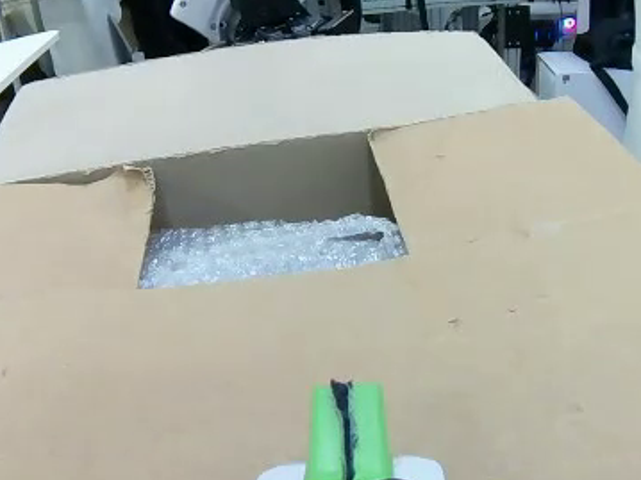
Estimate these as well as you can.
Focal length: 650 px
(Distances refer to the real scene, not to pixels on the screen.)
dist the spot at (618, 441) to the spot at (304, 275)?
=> Approximately 4.6 inches.
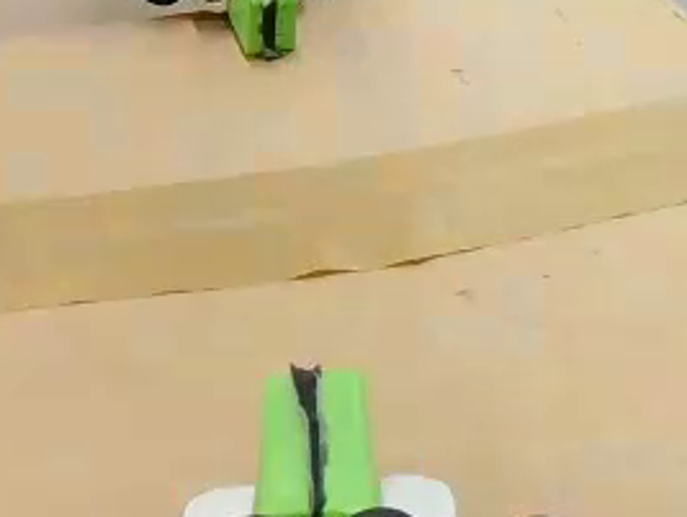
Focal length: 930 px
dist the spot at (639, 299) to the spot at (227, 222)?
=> Approximately 4.0 inches.
